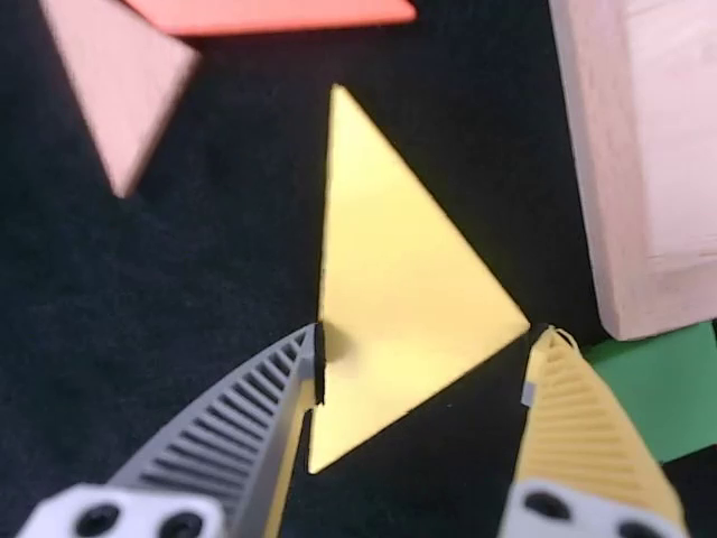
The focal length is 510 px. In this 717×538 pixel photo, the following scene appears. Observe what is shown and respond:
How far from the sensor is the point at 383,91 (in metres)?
0.11

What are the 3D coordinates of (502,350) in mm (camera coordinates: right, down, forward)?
(41, 23, 133)

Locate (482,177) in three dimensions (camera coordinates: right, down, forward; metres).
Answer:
(0.031, -0.019, 0.117)

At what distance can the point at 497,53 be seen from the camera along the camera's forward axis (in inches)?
4.27

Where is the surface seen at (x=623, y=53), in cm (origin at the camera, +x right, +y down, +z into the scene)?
(5.8, -4.4, 10.7)

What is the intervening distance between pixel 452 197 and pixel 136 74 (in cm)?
7.4

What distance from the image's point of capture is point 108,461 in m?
0.14

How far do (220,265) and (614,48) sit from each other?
9.8 centimetres

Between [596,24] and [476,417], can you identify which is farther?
[476,417]

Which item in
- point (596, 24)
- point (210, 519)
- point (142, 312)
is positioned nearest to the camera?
point (210, 519)

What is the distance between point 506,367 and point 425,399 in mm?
24

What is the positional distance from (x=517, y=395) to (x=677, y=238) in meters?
0.06

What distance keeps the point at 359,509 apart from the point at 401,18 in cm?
12.8

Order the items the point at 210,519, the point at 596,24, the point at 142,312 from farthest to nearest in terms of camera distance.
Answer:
the point at 142,312, the point at 596,24, the point at 210,519

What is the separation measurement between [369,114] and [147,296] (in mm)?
68

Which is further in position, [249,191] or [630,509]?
[249,191]

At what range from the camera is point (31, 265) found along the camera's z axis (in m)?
0.12

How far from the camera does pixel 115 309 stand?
0.409ft

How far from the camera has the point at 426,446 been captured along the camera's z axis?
0.464ft

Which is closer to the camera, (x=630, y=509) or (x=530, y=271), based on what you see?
(x=630, y=509)

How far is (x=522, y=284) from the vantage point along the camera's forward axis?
127mm

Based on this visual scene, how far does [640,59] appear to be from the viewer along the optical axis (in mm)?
108

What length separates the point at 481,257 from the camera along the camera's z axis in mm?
124
